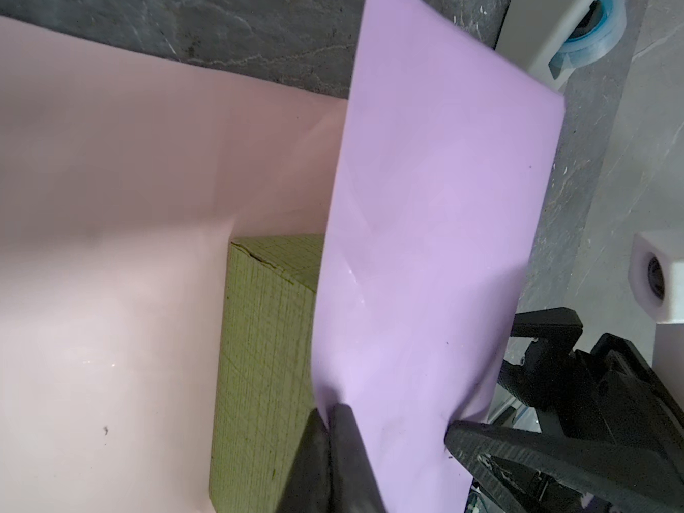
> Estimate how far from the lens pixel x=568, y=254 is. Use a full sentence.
From where the picture was taken, pixel x=568, y=254 is about 22.1 inches away.
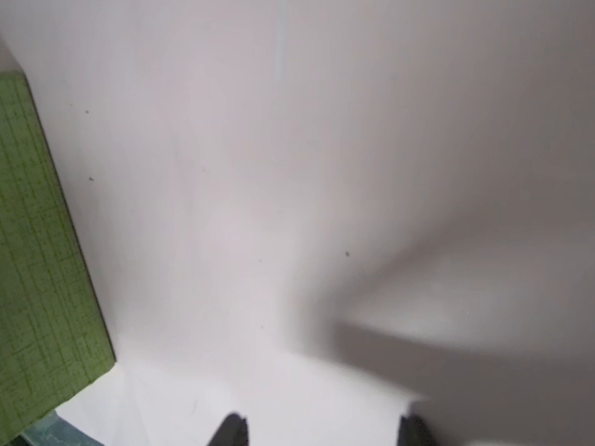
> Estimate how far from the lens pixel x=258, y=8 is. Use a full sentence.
From where the picture was taken, pixel x=258, y=8 is about 3.2 inches away.
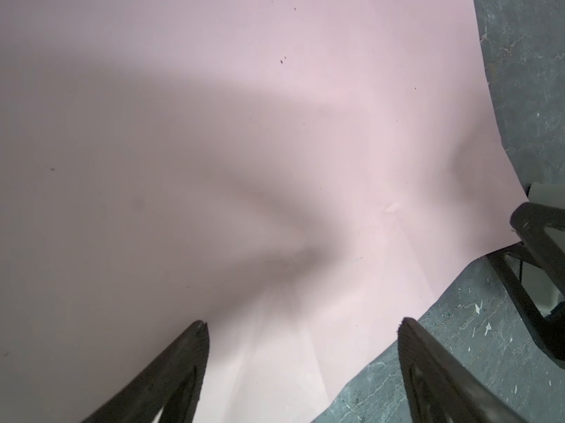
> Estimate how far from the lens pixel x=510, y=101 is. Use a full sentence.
From where the picture was taken, pixel x=510, y=101 is about 8.2 inches away.
